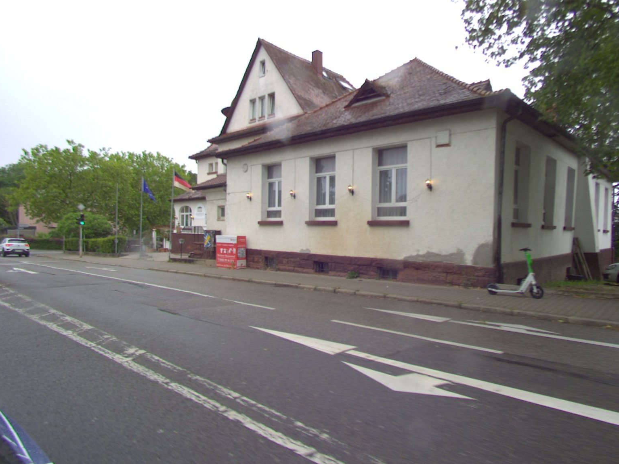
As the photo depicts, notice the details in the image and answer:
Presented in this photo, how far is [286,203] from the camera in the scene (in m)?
16.5

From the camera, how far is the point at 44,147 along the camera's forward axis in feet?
137

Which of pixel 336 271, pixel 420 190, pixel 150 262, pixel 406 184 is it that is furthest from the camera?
pixel 150 262

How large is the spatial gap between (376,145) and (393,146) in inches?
22.3

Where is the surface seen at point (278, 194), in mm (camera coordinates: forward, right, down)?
(17421, -1305, -1572)

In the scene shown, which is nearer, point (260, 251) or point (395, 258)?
point (395, 258)

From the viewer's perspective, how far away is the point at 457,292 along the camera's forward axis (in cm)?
1008

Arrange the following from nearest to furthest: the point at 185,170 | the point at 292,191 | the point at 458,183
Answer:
1. the point at 458,183
2. the point at 292,191
3. the point at 185,170

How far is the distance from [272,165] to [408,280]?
27.8 ft

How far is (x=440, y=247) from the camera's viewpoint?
1169cm

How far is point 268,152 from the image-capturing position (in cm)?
1733

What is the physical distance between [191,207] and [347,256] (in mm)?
22351

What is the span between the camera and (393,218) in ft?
43.2

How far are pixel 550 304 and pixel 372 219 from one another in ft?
20.6

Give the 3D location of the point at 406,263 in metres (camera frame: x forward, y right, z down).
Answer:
(12.43, 3.05, 0.95)

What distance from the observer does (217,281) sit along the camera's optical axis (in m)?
14.5

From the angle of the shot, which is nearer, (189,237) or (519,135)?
(519,135)

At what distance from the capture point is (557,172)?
14.6 meters

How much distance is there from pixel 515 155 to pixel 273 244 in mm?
9808

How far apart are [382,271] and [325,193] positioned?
4.05m

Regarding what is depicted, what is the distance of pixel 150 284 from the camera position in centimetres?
1266

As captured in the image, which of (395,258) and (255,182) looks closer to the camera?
(395,258)

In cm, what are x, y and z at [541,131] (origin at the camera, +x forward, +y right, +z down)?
(1309, 779, -328)
